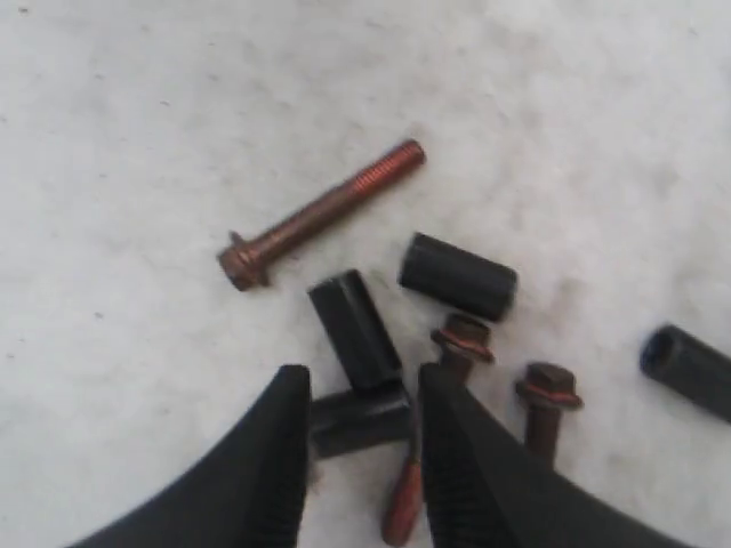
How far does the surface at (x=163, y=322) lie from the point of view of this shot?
18.5 centimeters
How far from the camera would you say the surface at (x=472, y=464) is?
7.9 centimeters
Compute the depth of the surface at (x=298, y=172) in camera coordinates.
18.5 centimeters
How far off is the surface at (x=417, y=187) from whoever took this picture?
18.5 centimeters
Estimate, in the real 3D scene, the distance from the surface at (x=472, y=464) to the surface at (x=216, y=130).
14.2 centimeters
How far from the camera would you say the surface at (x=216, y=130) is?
18.4 centimeters
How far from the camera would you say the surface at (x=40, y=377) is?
18.5 centimeters
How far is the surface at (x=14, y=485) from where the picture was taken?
18.5 centimeters
